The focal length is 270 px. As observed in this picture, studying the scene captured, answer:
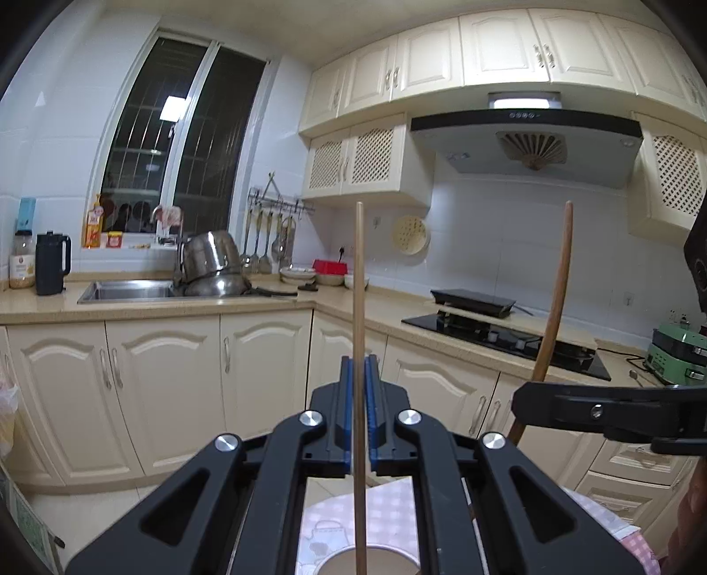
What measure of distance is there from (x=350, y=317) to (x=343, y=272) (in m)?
0.733

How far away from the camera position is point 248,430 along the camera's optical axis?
1042mm

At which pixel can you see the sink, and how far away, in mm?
[128,290], 823 mm

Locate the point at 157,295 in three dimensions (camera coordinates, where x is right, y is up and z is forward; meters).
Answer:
(-0.796, 0.003, 0.880)

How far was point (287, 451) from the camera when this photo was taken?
6.3 cm

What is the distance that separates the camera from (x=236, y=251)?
3.804ft

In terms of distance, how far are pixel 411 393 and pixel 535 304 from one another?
728 mm

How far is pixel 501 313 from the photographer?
32.62 inches

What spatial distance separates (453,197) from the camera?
4.299 feet

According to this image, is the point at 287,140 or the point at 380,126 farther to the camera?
the point at 287,140

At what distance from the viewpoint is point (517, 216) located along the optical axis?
1.096m

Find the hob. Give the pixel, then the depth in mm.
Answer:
[508,339], 781 mm

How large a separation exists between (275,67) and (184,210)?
1.122 meters

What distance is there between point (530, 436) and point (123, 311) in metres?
1.264

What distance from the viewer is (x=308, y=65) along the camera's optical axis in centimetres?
139.5

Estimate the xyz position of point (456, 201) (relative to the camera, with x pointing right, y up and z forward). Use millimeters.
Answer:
(525, 494, 1304)

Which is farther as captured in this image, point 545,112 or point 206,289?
point 206,289

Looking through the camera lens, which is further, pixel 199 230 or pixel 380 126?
pixel 199 230

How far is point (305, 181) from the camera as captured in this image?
5.366 ft
